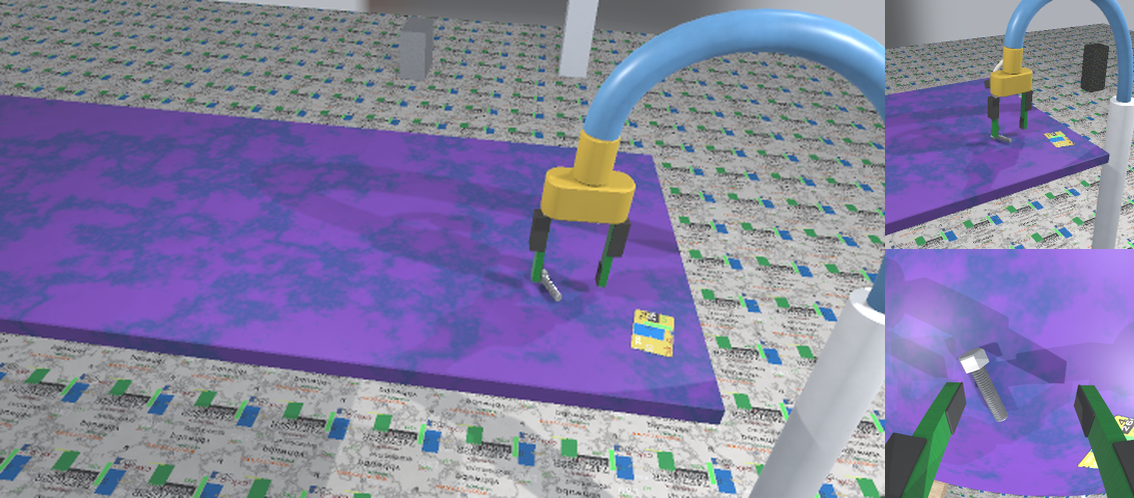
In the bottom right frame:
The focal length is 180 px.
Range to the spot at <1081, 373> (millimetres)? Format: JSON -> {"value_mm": 137}
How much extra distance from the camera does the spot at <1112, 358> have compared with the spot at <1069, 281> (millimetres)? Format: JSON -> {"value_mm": 21}
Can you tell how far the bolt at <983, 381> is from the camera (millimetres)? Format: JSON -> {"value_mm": 131}
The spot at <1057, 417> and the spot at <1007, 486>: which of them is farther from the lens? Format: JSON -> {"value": "spot at <1007, 486>"}
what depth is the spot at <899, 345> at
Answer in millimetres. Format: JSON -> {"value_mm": 140}
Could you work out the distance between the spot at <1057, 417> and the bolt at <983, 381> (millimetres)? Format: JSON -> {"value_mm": 78}
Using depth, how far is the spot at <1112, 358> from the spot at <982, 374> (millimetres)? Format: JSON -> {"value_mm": 104}
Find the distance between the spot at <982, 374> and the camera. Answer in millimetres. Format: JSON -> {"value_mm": 130}
